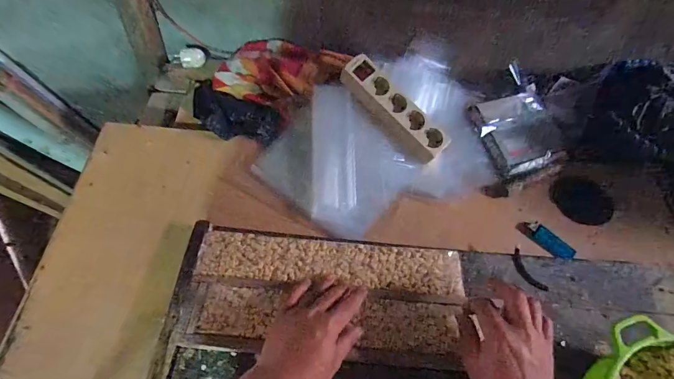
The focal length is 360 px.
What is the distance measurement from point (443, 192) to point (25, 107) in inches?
41.61

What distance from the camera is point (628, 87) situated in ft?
2.078

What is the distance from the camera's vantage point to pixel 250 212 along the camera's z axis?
599mm

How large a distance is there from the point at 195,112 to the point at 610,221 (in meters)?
0.770

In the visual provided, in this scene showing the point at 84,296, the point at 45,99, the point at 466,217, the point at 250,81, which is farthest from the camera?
the point at 45,99

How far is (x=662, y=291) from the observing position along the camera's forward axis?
1.729ft

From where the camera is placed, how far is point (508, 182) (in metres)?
0.635

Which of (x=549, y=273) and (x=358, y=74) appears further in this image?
(x=358, y=74)

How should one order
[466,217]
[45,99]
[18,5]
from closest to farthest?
[466,217], [18,5], [45,99]

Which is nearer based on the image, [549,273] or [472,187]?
[549,273]

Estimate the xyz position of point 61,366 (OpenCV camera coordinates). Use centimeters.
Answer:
(-35.6, 22.8, 45.9)

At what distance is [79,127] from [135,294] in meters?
0.747

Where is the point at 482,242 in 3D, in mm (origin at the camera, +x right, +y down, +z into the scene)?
(241, 87, 587)

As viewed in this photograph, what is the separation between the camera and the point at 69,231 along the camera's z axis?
0.545 m

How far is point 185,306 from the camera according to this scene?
1.537 ft

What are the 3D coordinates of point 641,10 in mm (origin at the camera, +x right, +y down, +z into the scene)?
(505, -296, 588)

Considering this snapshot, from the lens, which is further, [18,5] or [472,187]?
[18,5]

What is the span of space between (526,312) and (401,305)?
0.496 feet

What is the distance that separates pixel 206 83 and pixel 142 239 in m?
0.340

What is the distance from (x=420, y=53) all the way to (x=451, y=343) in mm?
522

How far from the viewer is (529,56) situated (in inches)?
26.69

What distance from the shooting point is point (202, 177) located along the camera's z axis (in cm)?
61.6

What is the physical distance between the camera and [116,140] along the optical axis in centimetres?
62.1
